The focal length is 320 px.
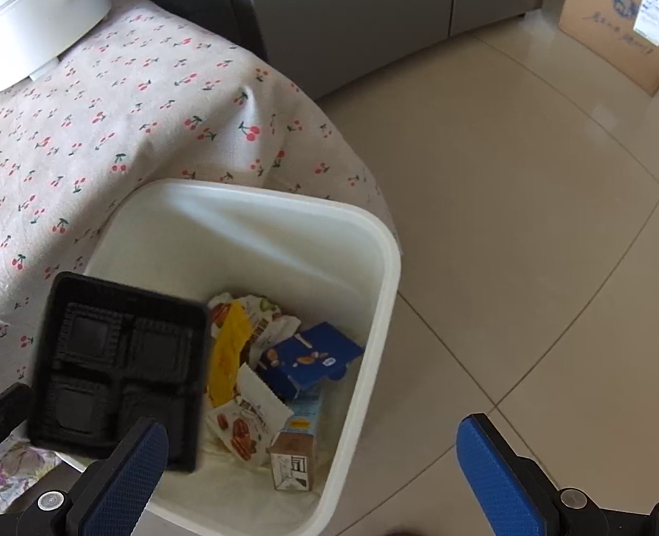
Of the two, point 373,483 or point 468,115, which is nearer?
point 373,483

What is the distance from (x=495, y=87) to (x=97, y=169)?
0.743 metres

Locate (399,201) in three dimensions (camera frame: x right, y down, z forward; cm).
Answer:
(10.3, -10.0, 55.4)

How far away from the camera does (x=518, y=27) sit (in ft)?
2.679

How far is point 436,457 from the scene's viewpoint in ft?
1.342

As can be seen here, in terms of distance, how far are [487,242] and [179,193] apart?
0.420m

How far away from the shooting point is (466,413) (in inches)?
16.77

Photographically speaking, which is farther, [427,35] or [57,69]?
[427,35]

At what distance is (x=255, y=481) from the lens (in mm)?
313

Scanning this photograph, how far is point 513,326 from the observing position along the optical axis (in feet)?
1.523

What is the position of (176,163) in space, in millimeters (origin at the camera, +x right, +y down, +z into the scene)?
(-114, -82, 266)

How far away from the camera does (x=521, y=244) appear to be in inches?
20.27

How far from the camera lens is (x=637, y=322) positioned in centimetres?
45.4

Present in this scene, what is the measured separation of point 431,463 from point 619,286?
407mm

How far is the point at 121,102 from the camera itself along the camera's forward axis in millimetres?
256

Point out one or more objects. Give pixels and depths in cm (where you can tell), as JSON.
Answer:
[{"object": "yellow wrapper", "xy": [230, 353], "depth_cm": 37.5}, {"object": "pecan packet", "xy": [251, 420], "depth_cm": 34.1}, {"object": "blue box", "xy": [308, 358], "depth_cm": 39.5}, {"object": "tray", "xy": [121, 368]}]

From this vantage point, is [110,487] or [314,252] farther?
[314,252]

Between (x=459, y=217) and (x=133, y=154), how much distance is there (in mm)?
449
